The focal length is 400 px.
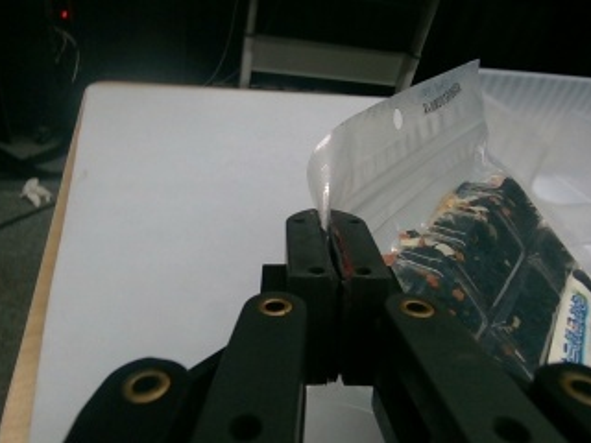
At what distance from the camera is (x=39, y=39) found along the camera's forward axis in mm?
1199

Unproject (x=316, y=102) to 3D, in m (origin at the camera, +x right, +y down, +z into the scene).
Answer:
(0.024, -0.139, 0.469)

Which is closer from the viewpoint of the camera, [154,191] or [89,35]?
[154,191]

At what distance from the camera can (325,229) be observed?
0.357 ft

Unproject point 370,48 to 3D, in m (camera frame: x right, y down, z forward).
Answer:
(0.325, -0.753, 1.755)

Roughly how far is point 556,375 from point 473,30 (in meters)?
1.99

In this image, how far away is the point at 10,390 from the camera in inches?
6.88

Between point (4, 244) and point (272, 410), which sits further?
point (4, 244)

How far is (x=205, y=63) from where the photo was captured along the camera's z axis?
6.006 ft

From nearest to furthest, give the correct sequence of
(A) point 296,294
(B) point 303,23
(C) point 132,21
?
(A) point 296,294
(C) point 132,21
(B) point 303,23

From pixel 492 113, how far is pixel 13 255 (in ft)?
3.18

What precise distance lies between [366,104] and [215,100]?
18.5cm

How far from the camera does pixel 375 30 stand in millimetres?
1713

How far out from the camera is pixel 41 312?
0.673 feet

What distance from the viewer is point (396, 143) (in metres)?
0.17

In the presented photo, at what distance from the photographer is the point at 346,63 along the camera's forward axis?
1.76m

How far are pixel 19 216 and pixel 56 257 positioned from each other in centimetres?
90.9

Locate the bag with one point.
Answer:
[481, 240]
